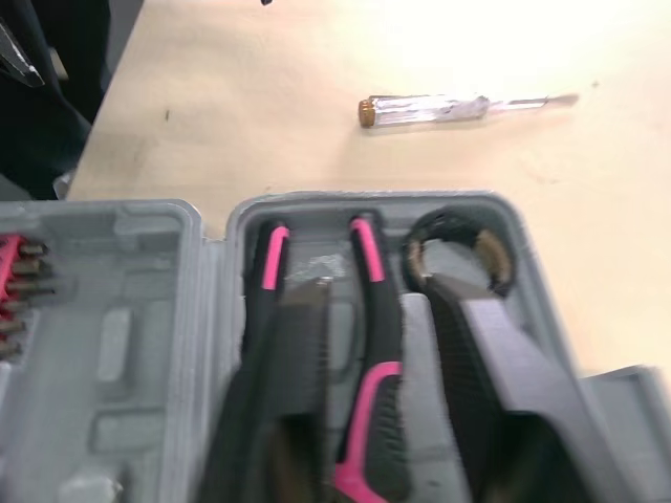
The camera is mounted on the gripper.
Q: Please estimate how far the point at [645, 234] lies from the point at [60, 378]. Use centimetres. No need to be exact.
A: ~24 cm.
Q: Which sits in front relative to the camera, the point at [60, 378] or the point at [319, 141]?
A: The point at [60, 378].
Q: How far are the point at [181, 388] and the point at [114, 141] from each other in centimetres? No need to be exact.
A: ~13 cm.
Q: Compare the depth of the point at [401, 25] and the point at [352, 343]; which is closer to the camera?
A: The point at [352, 343].
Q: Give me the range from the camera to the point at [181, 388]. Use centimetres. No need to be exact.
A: ~13 cm.
